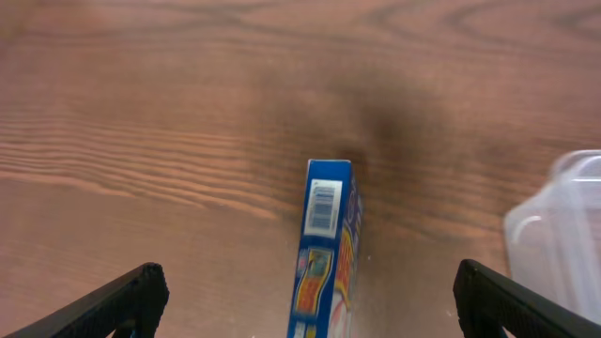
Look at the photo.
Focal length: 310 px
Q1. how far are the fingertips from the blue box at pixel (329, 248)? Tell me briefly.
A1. 7.5 centimeters, roughly.

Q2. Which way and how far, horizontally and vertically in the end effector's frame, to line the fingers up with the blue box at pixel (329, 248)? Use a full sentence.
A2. It's 1.6 centimeters right and 4.1 centimeters down in the gripper's frame.

